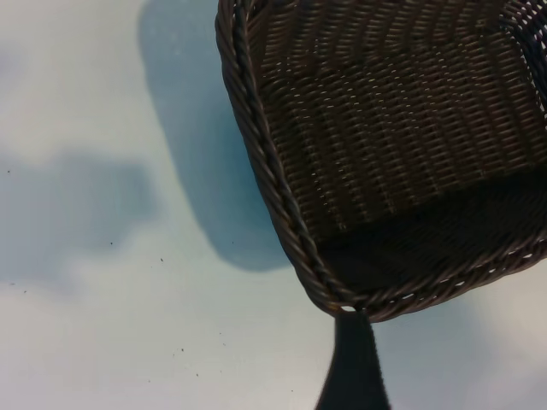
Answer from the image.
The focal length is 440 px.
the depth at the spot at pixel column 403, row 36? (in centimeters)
39.8 centimeters.
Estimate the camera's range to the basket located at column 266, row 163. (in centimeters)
25.4 centimeters.
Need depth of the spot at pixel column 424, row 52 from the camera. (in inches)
16.4 inches.
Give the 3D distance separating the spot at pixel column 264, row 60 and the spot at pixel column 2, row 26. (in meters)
0.198 meters.
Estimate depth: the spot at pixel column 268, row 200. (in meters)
0.255 meters.
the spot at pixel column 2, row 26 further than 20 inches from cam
No.
